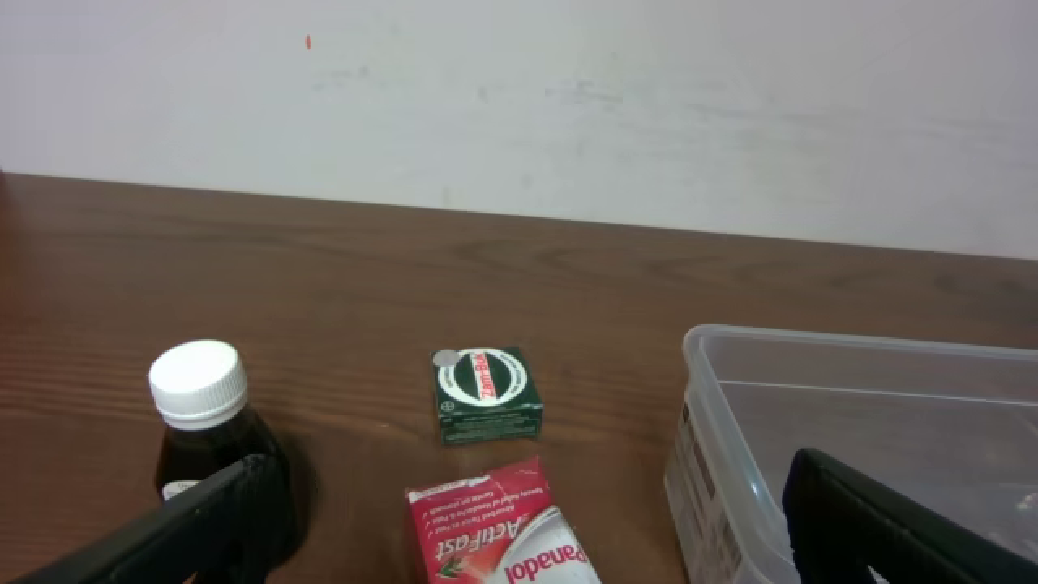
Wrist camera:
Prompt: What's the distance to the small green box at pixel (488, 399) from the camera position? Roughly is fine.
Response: ~0.32 metres

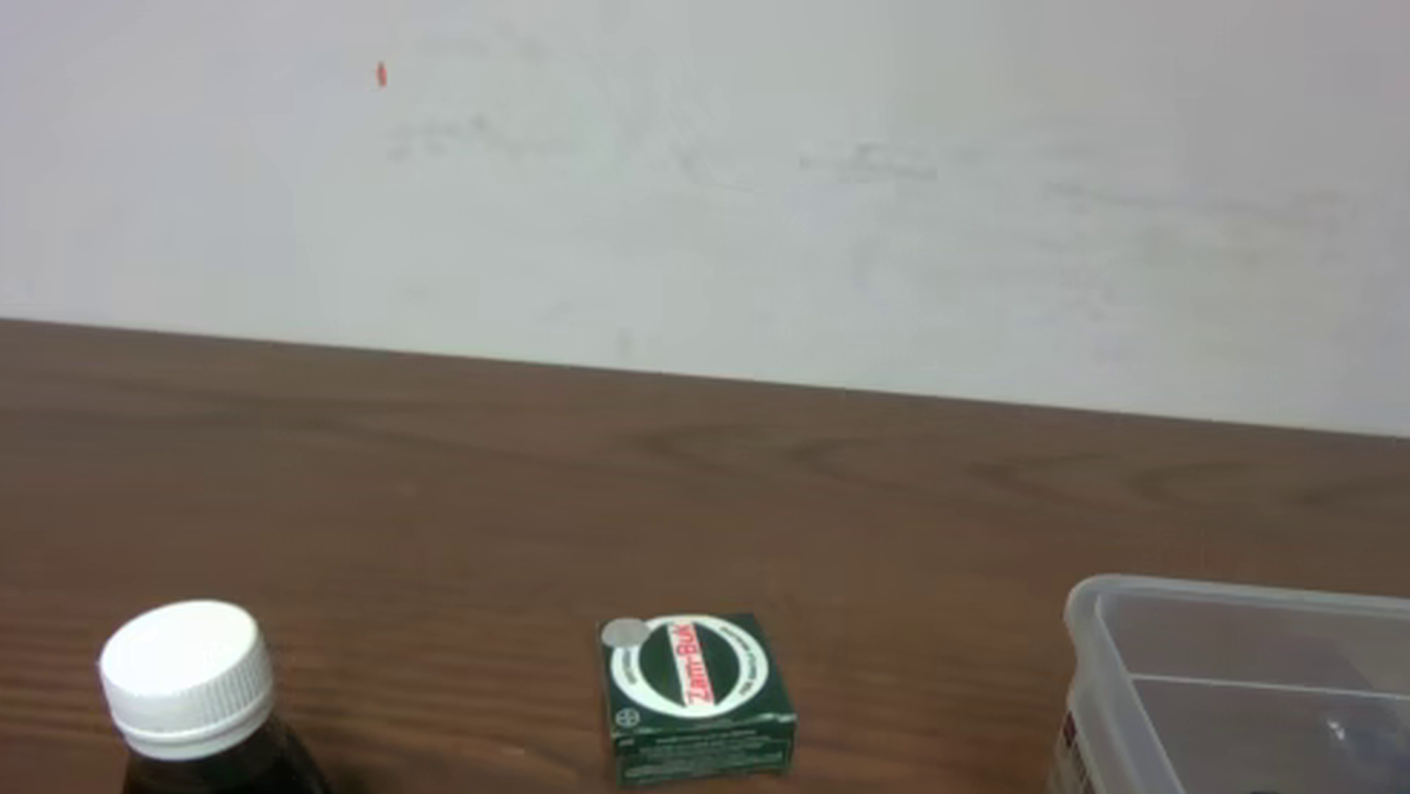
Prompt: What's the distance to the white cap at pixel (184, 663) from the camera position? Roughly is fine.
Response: ~0.19 metres

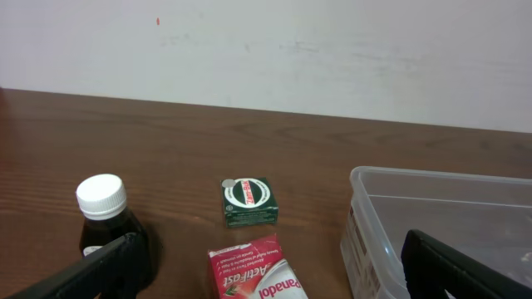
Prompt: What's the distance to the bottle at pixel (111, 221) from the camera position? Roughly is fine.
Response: ~0.20 metres

